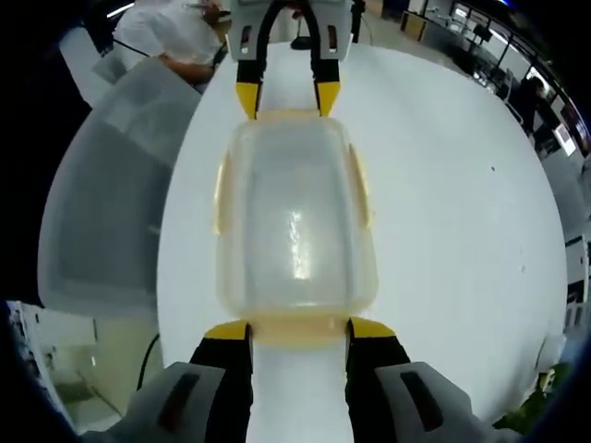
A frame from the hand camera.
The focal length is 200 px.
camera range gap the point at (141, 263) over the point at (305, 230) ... 2.9 centimeters.
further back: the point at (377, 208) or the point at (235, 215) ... The point at (377, 208).
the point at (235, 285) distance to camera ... 16.4 centimeters.
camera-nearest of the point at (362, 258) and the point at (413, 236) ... The point at (362, 258).
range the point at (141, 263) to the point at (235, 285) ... 17.0 centimeters.
